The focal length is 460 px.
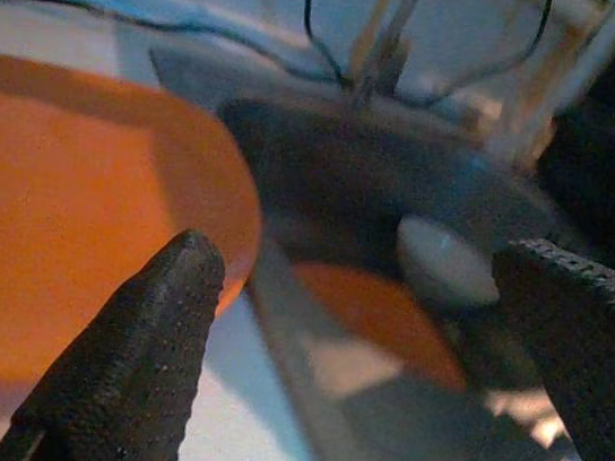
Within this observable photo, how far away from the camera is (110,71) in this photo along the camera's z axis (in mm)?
353

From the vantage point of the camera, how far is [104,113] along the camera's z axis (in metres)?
0.283

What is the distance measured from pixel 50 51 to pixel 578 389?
1.277ft

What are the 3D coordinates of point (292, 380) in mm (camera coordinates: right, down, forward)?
(-7, 66, 201)

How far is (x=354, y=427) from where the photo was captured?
19.3cm

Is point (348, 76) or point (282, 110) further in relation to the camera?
point (348, 76)

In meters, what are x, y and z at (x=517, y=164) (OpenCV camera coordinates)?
(0.300, -0.094, 0.643)

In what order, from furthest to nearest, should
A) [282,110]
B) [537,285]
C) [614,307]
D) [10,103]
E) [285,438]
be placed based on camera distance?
[282,110], [10,103], [285,438], [537,285], [614,307]

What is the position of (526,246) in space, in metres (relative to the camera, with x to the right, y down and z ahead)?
(0.047, 0.004, 0.096)

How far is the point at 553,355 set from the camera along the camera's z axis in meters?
0.081

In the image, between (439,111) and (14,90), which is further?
(439,111)

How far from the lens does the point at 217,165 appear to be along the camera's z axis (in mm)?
289

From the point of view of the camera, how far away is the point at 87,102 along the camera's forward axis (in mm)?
283

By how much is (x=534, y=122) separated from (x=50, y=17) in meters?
0.587

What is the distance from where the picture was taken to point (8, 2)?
1.208ft

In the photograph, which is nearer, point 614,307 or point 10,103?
point 614,307

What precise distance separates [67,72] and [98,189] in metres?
0.103

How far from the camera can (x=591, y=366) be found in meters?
0.071

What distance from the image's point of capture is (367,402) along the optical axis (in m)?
0.206

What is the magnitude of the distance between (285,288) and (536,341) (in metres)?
0.165

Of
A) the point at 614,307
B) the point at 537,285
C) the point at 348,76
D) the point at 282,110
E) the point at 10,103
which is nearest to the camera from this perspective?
the point at 614,307

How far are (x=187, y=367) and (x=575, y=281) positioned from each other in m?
0.069

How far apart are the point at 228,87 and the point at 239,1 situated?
0.441ft
